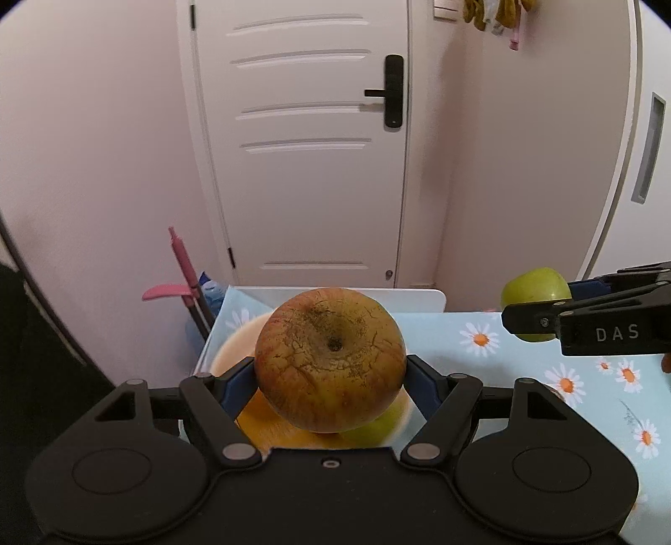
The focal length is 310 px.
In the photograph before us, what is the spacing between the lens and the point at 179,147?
0.96 m

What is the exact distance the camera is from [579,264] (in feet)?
1.38

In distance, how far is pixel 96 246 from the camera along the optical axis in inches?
24.15

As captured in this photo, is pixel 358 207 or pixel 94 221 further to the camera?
pixel 358 207

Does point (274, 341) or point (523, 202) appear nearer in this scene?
point (274, 341)

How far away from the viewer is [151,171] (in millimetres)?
818

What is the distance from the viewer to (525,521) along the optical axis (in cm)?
3.5

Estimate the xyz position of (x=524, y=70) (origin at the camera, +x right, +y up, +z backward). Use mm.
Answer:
(432, 497, -472)

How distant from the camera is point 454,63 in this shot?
822mm

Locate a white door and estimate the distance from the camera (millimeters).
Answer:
(310, 146), 1078 millimeters

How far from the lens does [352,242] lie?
1.34 meters

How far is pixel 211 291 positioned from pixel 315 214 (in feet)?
1.88

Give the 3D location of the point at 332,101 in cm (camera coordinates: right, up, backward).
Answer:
(0.0, 66.7, -96.4)

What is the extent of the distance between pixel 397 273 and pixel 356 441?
1.26m

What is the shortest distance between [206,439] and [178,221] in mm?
1143

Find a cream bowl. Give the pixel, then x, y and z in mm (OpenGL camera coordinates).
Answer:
(234, 336), at (-106, -50, -327)

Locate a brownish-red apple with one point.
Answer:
(330, 361)

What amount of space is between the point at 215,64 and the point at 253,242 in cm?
78.7

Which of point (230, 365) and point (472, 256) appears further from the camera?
point (472, 256)

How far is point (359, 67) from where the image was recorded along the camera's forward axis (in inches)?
34.48
